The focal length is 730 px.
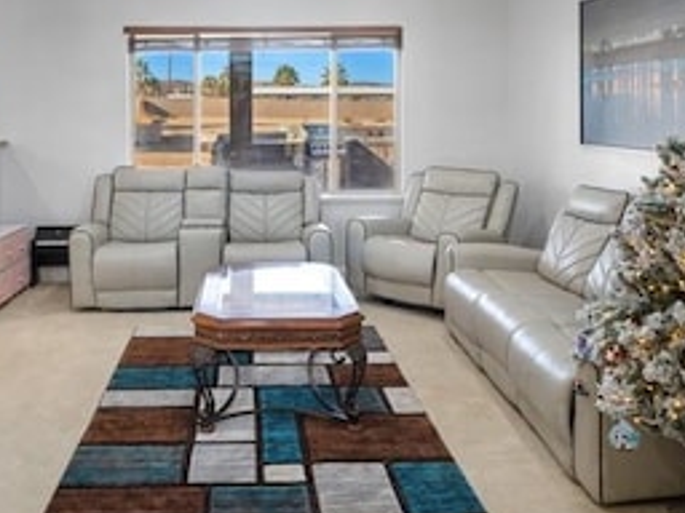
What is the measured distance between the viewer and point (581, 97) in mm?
4782

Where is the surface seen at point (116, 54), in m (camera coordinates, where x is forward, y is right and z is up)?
(5.54, -1.83, 1.63)

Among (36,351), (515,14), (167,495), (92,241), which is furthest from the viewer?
(515,14)

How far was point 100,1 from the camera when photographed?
543 cm

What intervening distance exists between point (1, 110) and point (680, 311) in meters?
5.02

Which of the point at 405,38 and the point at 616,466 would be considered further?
the point at 405,38

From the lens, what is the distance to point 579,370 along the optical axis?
8.91 ft

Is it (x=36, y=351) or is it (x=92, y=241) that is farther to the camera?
(x=92, y=241)

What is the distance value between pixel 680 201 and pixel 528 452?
1.21m

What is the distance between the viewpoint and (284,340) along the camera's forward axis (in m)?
3.08

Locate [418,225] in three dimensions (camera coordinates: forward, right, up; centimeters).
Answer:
(535, 52, 26)

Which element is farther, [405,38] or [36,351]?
[405,38]

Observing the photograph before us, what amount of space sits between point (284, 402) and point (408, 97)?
325 cm

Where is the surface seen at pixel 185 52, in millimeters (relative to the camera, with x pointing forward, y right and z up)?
(5671, -1289, 1683)

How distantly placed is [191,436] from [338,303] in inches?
33.4

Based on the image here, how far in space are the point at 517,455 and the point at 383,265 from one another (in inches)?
85.4

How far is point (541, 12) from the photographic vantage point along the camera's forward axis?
528cm

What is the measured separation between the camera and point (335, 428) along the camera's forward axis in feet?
10.5

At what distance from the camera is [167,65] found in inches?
224

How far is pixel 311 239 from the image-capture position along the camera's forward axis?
5.13 meters

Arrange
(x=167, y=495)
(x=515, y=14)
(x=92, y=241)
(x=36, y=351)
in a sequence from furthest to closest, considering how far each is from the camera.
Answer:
(x=515, y=14) > (x=92, y=241) > (x=36, y=351) > (x=167, y=495)

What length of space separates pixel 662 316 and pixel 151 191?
12.9 feet

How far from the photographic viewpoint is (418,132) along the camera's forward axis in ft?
19.6
